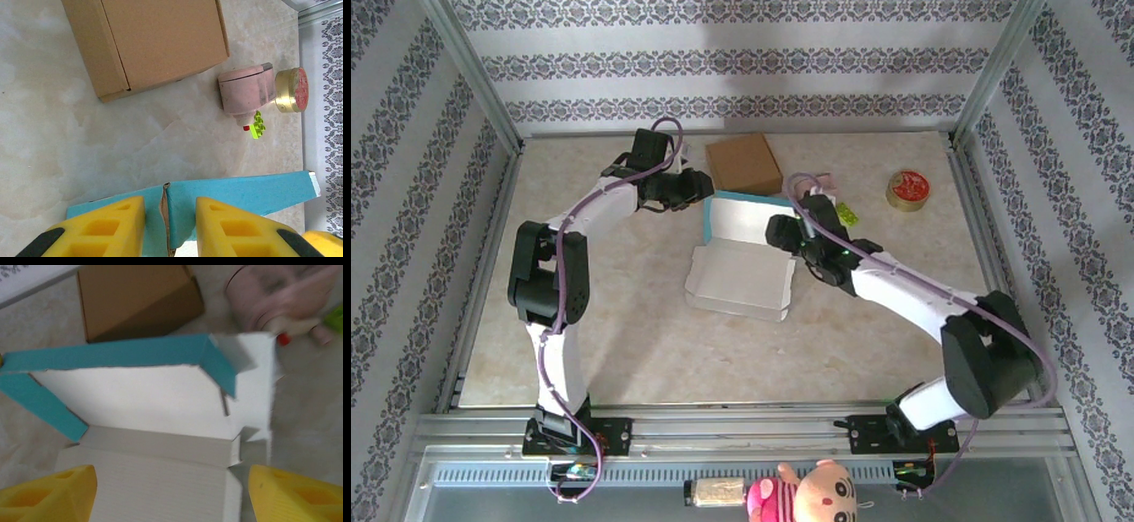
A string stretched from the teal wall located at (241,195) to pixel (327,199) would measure 665 mm.
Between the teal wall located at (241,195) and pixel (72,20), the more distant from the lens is pixel (72,20).
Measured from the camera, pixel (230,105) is 300 mm away.
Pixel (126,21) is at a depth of 156 mm.
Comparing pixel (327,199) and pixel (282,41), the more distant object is pixel (327,199).
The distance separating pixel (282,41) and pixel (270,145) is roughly 251 mm.
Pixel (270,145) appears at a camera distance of 444 mm.
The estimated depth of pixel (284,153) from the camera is 495 mm.
